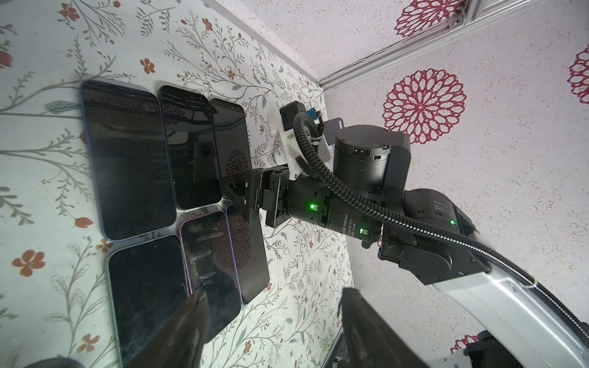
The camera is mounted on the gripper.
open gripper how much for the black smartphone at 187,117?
Approximately 68 mm
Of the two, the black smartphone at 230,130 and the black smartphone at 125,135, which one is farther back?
The black smartphone at 230,130
